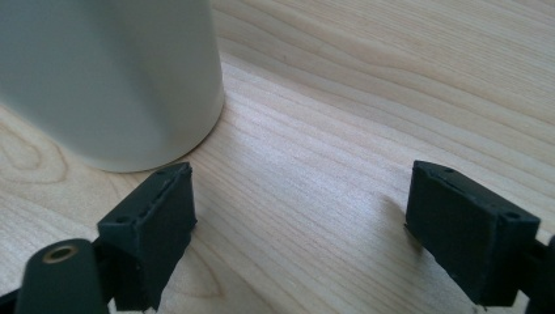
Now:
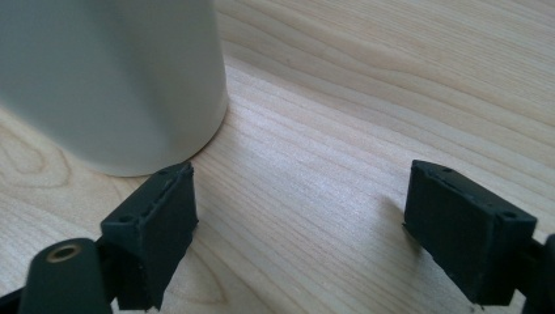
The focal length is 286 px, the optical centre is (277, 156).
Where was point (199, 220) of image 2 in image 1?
[197, 219]
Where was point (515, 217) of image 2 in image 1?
on the gripper
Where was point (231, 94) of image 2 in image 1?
[227, 91]
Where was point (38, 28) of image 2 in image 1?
[32, 21]
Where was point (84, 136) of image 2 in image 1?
[80, 131]
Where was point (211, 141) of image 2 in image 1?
[207, 138]
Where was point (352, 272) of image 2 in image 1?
[347, 266]
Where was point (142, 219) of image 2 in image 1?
on the gripper
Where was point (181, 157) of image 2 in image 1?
[177, 153]
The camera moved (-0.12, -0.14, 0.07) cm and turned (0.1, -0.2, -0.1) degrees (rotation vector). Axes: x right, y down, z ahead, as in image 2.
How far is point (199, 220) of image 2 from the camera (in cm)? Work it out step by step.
Same point in image 1: (197, 219)
Lens distortion: small
With the camera's turn undone = (197, 219) rotated by (-0.1, 0.2, 0.1) degrees = (198, 219)
Parallax in x = 198 - 199 = -1 px, too small to triangulate
Estimated depth ≈ 10.2 cm
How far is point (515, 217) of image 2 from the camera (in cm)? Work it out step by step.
Same point in image 1: it moves with the camera, so can't triangulate
Estimated depth ≈ 5.8 cm
